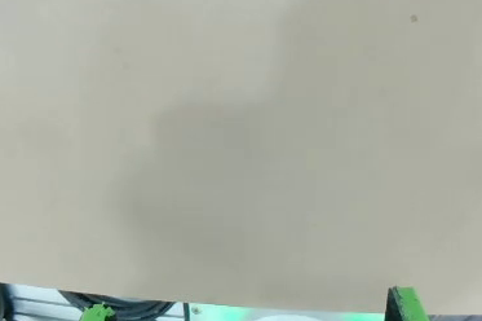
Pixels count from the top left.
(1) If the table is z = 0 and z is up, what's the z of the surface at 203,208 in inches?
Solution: ~0.0 in.
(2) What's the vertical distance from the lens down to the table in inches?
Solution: ~8.1 in.
